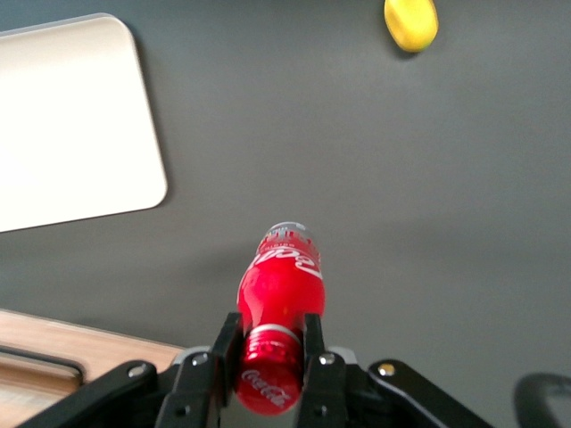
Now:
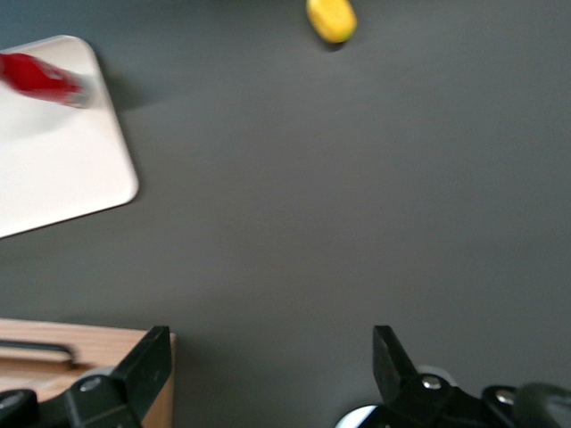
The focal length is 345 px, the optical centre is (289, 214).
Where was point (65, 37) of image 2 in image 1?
[103, 16]
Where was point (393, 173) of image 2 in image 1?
[453, 206]
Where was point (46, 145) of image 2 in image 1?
[73, 136]
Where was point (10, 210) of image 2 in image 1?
[30, 202]
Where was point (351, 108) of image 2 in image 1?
[417, 128]
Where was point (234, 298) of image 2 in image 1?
hidden
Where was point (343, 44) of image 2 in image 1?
[419, 54]
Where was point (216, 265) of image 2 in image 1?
hidden
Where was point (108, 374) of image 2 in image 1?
on the gripper
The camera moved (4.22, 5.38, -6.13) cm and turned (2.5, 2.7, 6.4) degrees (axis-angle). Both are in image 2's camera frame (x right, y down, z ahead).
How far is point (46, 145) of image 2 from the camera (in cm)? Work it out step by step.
Same point in image 1: (73, 136)
Lens distortion: small
Corrected for the turn = (73, 136) rotated by (-2.5, -2.7, -6.4) degrees = (45, 175)
Shift in y = 175 - 145 = 30 px
Pixels from centre = 175 - 214 = -39 px
Depth = (focal length * move down - pixels from centre * move ahead) / shift = (345 * 5.38 - (-39) * (-6.13)) / 30 = (1856.1 - 239.07) / 30 = 1617.03 / 30 = 53.9 cm
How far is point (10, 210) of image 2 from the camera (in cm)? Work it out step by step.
Same point in image 1: (30, 202)
Lens distortion: small
Corrected for the turn = (30, 202) rotated by (-2.5, -2.7, -6.4) degrees = (4, 248)
Shift in y = 248 - 210 = 38 px
Pixels from centre = 248 - 214 = 34 px
Depth = (focal length * move down - pixels from centre * move ahead) / shift = (345 * 5.38 - 34 * (-6.13)) / 38 = (1856.1 - (-208.42)) / 38 = 2064.52 / 38 = 54.3 cm
